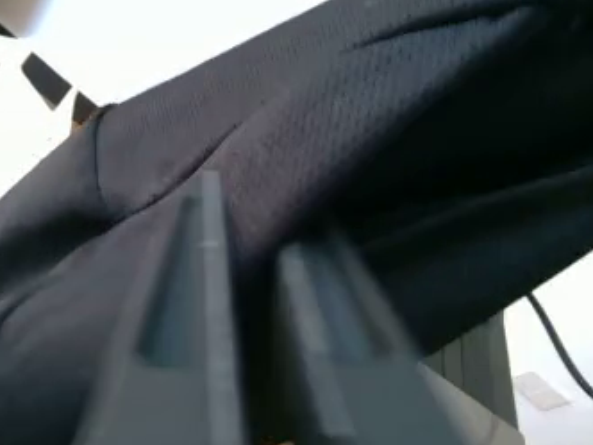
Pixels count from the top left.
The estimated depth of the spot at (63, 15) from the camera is 123.2 centimeters.
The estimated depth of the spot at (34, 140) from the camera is 105.3 centimeters.
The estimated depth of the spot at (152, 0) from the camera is 119.0 centimeters.
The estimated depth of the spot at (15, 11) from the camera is 123.8 centimeters.
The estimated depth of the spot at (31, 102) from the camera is 105.1 centimeters.
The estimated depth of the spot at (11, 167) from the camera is 108.1 centimeters.
